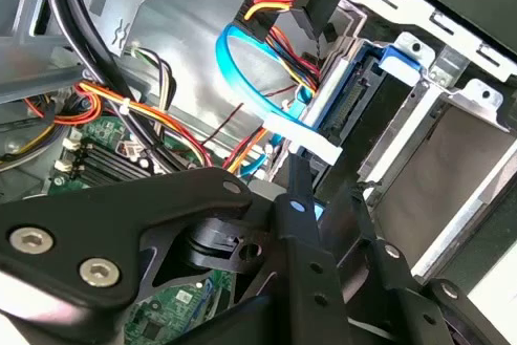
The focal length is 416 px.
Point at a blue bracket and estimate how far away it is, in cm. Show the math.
Position in the image: (400, 61)
Endpoints: (383, 55), (419, 79)
Span in pixels = sqrt((419 - 383)^2 + (79 - 55)^2) = 43 px
True span ≈ 1.7 cm
Depth = focal length * true span / span in pixels = 416 * 1.7 / 43 = 16.4 cm
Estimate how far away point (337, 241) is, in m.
0.14
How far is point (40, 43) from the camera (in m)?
0.23
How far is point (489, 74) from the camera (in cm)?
16.8
